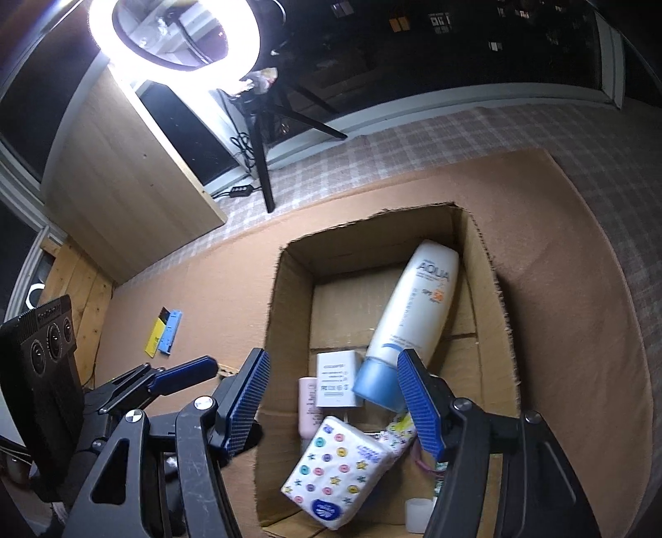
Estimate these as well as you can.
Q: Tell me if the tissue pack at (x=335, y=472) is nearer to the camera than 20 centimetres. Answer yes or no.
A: Yes.
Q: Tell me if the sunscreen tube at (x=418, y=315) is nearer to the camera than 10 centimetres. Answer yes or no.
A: No.
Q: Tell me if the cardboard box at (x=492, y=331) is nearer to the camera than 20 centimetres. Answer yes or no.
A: Yes.
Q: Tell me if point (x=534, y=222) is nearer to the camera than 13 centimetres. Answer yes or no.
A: No.
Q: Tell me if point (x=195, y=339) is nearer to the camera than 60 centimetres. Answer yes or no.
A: Yes.
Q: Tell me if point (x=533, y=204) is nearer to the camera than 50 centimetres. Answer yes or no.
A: Yes.
